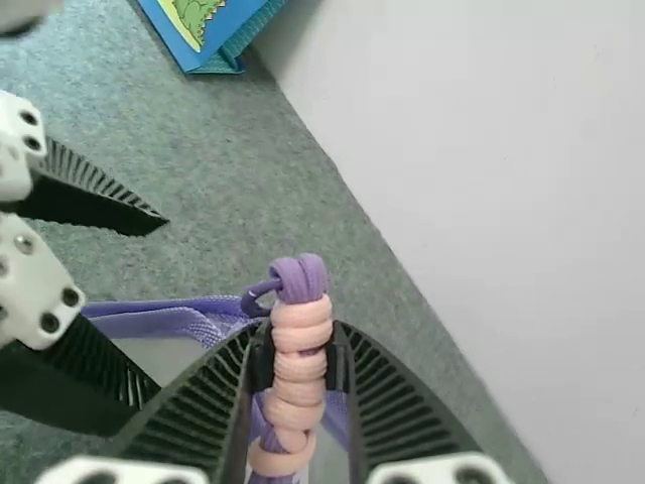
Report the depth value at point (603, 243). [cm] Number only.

40.6

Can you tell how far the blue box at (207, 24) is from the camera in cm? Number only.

51.5

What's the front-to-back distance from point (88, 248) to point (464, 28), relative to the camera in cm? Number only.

6.4

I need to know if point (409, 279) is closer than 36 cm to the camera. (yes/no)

No

